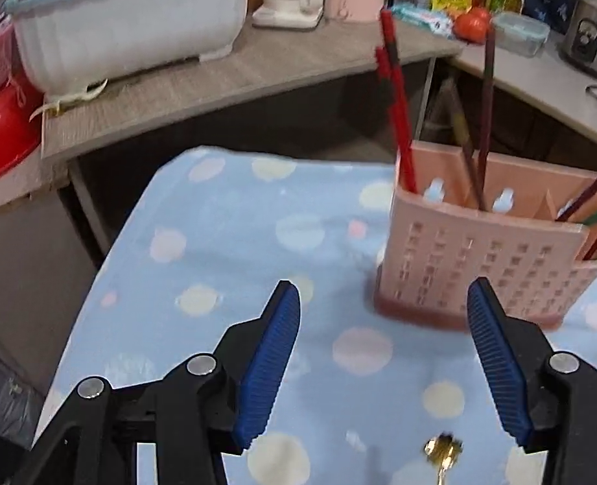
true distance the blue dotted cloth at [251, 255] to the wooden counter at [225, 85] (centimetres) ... 29
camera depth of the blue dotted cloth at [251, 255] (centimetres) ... 40
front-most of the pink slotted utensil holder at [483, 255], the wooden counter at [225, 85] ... pink slotted utensil holder
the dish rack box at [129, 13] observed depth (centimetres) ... 47
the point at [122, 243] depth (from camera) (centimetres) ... 41
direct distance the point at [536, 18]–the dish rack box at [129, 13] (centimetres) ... 130
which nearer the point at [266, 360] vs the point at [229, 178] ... point at [266, 360]
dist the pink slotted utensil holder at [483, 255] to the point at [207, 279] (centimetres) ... 25
